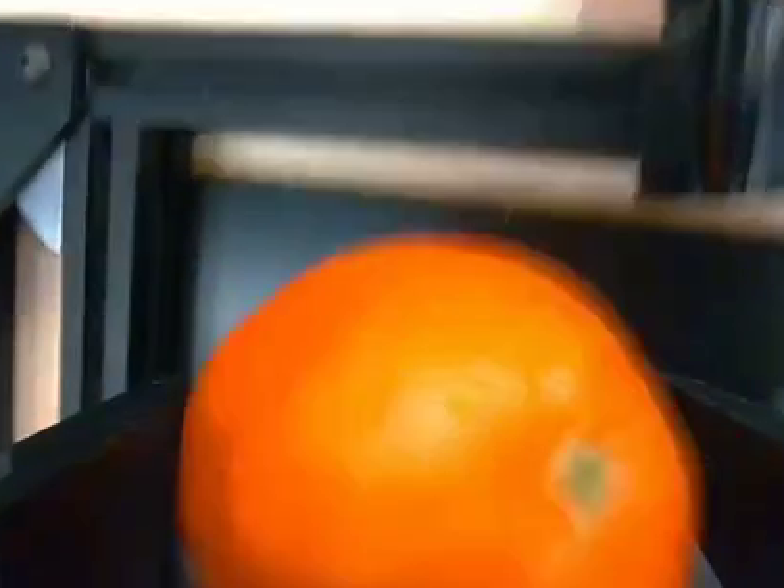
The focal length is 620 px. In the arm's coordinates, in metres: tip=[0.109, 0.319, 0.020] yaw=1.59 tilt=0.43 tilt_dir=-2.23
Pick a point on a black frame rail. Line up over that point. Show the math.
Black frame rail: at (387, 79)
Spot straight below the gripper: (428, 406)
Gap right in the picture ≈ -0.009 m
Gap up in the picture ≈ 0.058 m
Picture right, in the arm's axes = (cos(yaw), sin(yaw)) = (cos(1.59), sin(1.59)) = (-0.019, 1.000)
Picture up, in the arm's axes = (-sin(yaw), cos(yaw)) = (-1.000, -0.019)
Move = gap right * picture right + gap up * picture up = -0.009 * (-0.019, 1.000) + 0.058 * (-1.000, -0.019) = (-0.058, -0.010) m
Target = tip + move = (0.109, 0.319) + (-0.058, -0.010) = (0.051, 0.309) m
Distance to move = sqrt((-0.058)^2 + (-0.010)^2) = 0.059 m
Lined up already (within 0.02 m)? 0.059 >= 0.02, so no
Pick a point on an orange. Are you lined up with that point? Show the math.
Orange: at (437, 435)
Spot straight below the gripper: (428, 406)
Gap right in the picture ≈ 0.009 m
Gap up in the picture ≈ 0.005 m (as if seen from straight overhead; perspective puts the point's pixel below the landing spot)
Picture right, in the arm's axes = (cos(yaw), sin(yaw)) = (cos(1.59), sin(1.59)) = (-0.019, 1.000)
Picture up, in the arm's axes = (-sin(yaw), cos(yaw)) = (-1.000, -0.019)
Move = gap right * picture right + gap up * picture up = 0.009 * (-0.019, 1.000) + 0.005 * (-1.000, -0.019) = (-0.005, 0.009) m
Target = tip + move = (0.109, 0.319) + (-0.005, 0.009) = (0.104, 0.328) m
Distance to move = sqrt((-0.005)^2 + 0.009^2) = 0.010 m
Lined up (within 0.02 m)? 0.010 < 0.02, so yes
